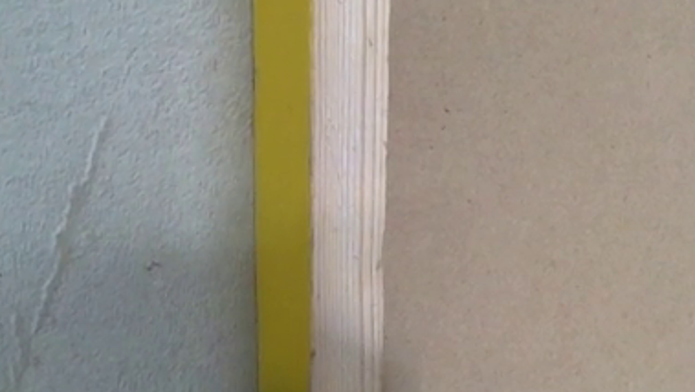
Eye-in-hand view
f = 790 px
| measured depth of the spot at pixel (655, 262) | 0.20m |
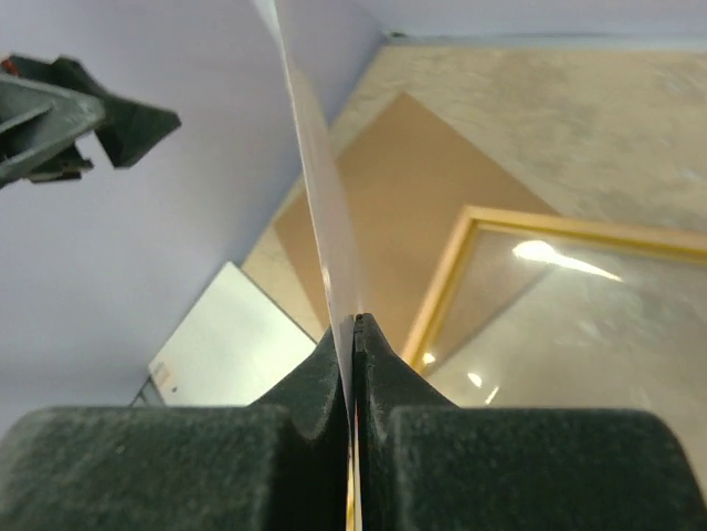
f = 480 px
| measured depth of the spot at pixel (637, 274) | 0.43m |
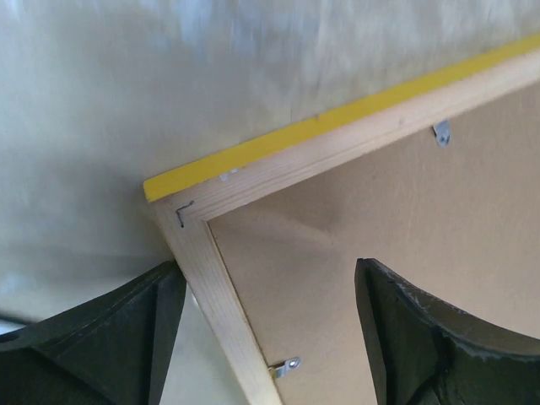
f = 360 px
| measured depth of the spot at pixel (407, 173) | 0.17m |
